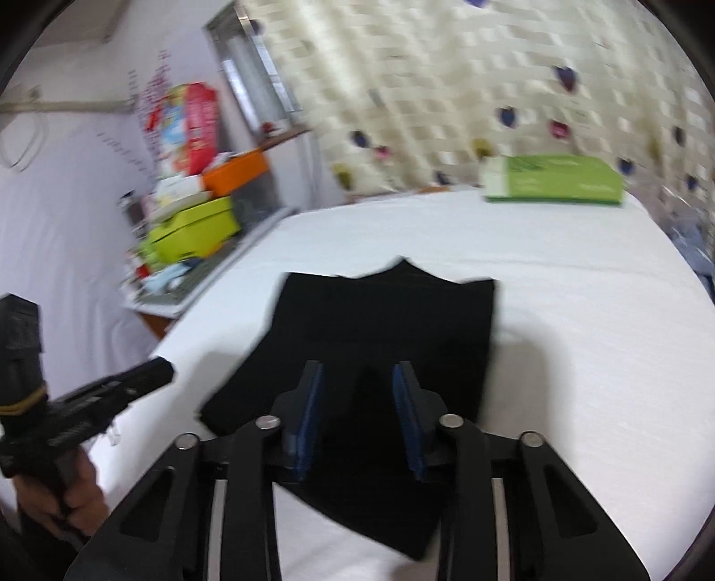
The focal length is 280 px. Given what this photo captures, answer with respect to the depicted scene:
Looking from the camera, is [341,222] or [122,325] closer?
[341,222]

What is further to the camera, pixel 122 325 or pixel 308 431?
pixel 122 325

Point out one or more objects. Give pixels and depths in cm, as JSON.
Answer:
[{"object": "pants", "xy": [384, 322], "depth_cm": 23.1}, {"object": "green box", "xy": [554, 180], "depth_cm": 29.6}]

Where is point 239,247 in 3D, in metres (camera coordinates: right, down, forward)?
(-0.298, -0.138, 0.666)

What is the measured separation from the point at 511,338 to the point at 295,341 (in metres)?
0.188

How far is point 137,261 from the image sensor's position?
0.612 m

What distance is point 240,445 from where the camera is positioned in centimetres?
6.3

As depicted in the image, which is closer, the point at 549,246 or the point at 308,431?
the point at 308,431

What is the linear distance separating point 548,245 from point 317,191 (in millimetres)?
656

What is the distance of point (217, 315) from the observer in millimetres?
386

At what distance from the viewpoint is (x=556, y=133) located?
37.1 centimetres

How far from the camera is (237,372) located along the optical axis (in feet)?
0.803

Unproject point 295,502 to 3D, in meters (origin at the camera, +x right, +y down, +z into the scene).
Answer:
(-0.040, 0.134, 0.145)

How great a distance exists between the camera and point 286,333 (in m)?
0.263

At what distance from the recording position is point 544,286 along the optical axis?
0.212m

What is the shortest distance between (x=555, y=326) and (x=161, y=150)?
0.942 metres

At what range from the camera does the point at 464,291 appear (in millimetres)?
222

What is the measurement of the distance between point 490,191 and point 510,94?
0.249 meters
